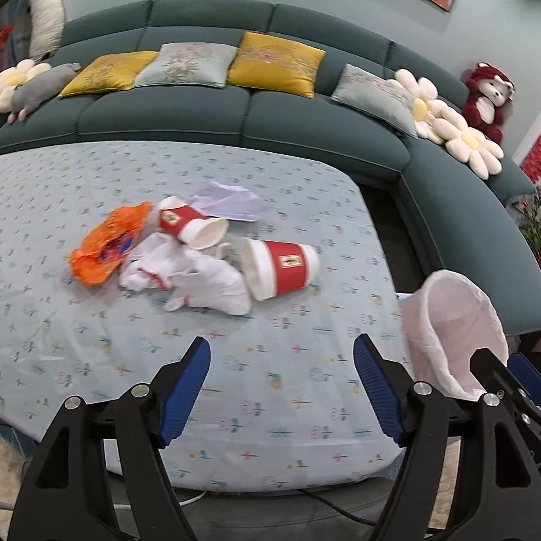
Input: Grasp planning: width of the white cloth located at column 217, row 199?
a: 48 mm
b: 25 mm
Output: a
Input: What's the as-the-crow-flies distance from the orange plastic bag located at column 102, row 250 to the pale blue patterned cloth located at column 282, row 414?
a: 208 mm
b: 305 mm
c: 142 mm
d: 97 mm
Output: b
Input: Which is the closer of the two, the orange plastic bag or the white cloth located at column 217, row 199?
a: the white cloth
b: the orange plastic bag
Output: b
Input: Estimate the camera's range to the pale blue patterned cloth located at column 282, row 414.
a: 2314 mm
b: 242 mm
c: 513 mm
d: 1090 mm
Output: b
